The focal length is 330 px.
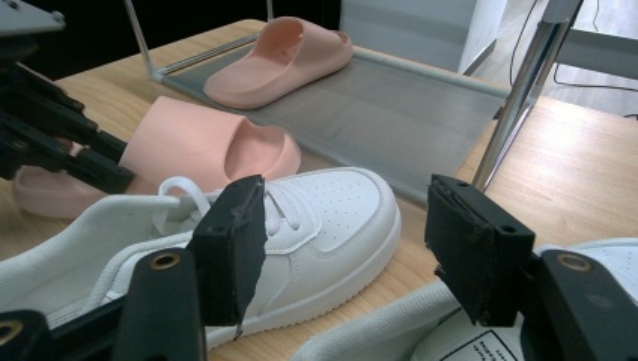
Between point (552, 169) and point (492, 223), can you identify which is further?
point (552, 169)

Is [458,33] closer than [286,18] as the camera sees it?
No

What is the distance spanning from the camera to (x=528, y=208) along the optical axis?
0.975 feet

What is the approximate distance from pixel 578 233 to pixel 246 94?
36.4cm

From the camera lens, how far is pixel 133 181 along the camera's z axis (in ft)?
0.82

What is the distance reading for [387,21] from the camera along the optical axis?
1747 millimetres

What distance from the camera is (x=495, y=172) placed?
0.33 meters

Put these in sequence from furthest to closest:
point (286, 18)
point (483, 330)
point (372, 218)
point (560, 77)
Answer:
point (560, 77), point (286, 18), point (372, 218), point (483, 330)

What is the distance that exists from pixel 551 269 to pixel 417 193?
240 millimetres

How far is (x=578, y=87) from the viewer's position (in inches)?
71.06

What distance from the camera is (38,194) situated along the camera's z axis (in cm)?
26.9

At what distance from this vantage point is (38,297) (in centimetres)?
18.9

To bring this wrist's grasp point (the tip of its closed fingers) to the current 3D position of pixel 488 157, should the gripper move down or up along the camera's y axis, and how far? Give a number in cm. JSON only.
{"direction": "up", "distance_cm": 2.3}

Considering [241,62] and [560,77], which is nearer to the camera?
[241,62]

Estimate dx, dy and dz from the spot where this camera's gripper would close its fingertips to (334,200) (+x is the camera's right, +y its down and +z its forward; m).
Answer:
(0.002, 0.007, 0.107)

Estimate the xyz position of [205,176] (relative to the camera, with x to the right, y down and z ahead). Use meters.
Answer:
(-0.085, -0.002, 0.248)

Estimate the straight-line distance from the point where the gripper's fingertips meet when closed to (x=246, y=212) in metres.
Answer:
0.04

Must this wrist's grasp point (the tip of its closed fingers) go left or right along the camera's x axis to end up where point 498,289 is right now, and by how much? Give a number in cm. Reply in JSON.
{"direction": "right", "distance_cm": 3.3}

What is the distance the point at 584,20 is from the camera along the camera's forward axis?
7.479 feet

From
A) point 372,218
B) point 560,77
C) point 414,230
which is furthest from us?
point 560,77

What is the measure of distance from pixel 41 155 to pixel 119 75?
353mm

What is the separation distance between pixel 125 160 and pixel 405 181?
0.792 feet

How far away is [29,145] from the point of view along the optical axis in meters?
0.21

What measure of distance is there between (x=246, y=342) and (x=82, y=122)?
0.21m

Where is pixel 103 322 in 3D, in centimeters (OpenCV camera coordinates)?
(-4.1, 2.7, 6.2)

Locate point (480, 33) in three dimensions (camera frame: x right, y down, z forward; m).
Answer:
(0.873, -0.786, 1.746)

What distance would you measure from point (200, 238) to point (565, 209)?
1.100 ft
